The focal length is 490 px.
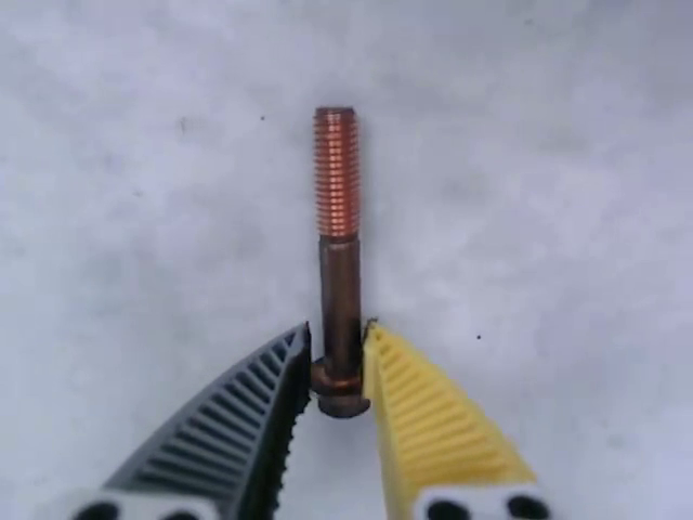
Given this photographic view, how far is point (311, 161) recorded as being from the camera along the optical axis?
120 mm

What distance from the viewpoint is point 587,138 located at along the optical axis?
0.117m

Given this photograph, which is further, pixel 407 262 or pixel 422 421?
pixel 407 262

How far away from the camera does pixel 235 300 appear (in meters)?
0.135

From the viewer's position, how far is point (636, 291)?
0.131 meters

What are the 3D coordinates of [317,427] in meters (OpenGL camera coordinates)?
(-0.009, -0.051, -0.150)

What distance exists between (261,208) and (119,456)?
0.097 m

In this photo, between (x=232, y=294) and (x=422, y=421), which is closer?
(x=422, y=421)

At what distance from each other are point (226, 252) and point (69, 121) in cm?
4.8

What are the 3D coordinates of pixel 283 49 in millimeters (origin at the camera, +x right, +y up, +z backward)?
(-15, 48, -111)

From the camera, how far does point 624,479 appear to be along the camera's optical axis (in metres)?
0.155

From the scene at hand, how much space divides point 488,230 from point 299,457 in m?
0.092

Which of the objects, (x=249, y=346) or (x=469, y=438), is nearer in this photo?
(x=469, y=438)

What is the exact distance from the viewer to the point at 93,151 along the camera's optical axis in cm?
12.1

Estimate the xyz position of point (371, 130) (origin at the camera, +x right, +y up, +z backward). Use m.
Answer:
(0.006, 0.031, -0.117)

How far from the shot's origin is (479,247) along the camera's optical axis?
0.128 m

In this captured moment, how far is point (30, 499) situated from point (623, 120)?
0.701 feet

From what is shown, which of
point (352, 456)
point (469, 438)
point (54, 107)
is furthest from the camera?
point (352, 456)

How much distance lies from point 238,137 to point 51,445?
0.389 feet

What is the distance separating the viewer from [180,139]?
0.391 feet

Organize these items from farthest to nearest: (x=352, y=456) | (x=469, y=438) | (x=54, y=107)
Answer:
(x=352, y=456) → (x=54, y=107) → (x=469, y=438)

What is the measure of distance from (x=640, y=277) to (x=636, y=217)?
0.056 ft

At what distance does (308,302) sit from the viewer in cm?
13.5
